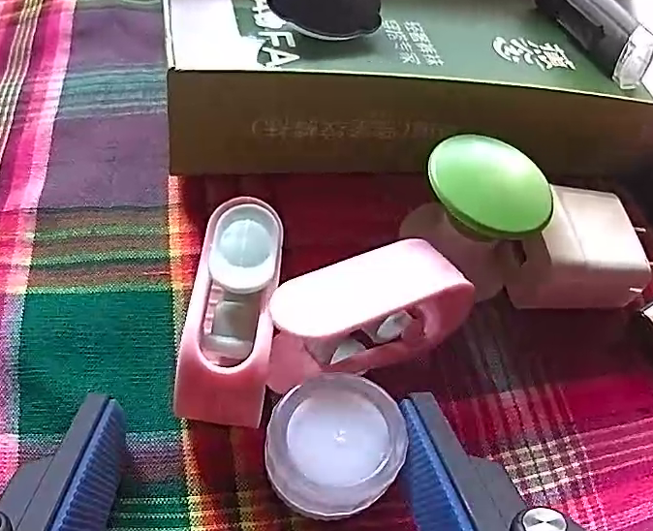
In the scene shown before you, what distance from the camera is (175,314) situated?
5.48 inches

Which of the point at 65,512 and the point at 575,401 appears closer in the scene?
the point at 65,512

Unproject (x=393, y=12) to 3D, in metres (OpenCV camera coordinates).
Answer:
(0.030, -0.106, 0.236)

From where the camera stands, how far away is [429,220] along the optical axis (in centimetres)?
16.4

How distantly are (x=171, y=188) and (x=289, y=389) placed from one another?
73 millimetres

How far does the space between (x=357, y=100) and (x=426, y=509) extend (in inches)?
3.91

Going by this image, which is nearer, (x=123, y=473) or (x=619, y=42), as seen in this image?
(x=123, y=473)

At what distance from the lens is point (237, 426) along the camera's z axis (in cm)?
12.6

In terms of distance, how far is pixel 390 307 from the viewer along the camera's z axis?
0.123 m

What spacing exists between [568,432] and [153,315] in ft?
0.351

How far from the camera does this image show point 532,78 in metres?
0.224

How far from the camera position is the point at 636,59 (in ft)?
0.734

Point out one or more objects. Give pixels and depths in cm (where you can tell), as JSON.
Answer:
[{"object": "green box tray", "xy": [413, 123], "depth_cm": 15.9}, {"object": "clear tealight cup", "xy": [335, 448]}, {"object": "black flashlight", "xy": [592, 21], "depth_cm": 23.5}, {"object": "pink case", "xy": [229, 312], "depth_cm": 11.9}]

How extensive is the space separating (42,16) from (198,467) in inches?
7.23

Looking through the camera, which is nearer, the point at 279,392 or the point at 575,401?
the point at 279,392

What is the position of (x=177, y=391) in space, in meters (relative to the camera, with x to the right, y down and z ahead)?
(-0.030, 0.026, 0.117)

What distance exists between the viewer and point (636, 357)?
0.155m

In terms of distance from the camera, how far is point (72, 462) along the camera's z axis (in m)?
0.088
